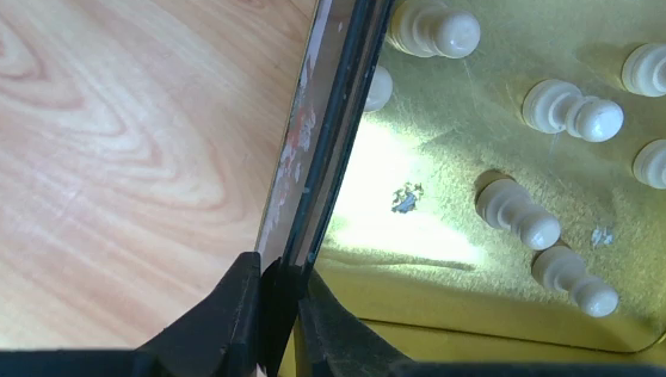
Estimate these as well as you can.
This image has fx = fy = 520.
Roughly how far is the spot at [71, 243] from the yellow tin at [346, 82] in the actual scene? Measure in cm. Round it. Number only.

16

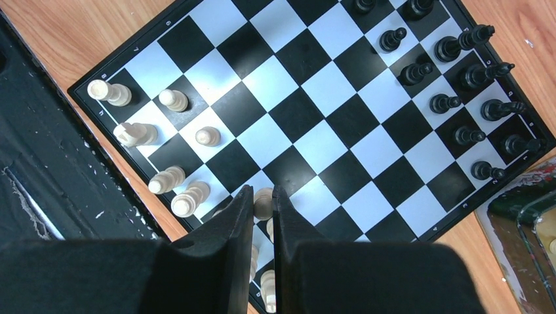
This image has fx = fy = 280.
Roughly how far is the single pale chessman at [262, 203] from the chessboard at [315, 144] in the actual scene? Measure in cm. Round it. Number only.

9

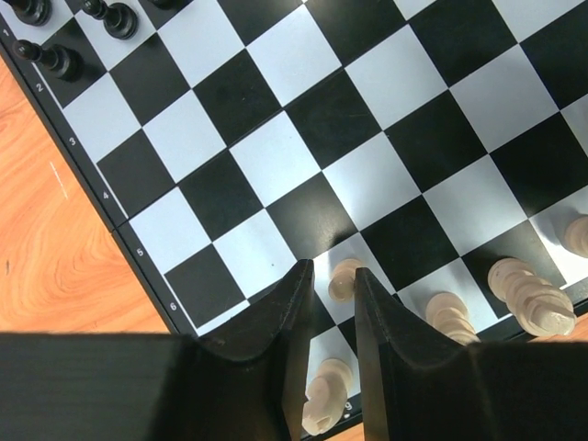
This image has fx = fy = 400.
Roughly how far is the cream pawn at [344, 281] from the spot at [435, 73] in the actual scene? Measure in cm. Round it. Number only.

9

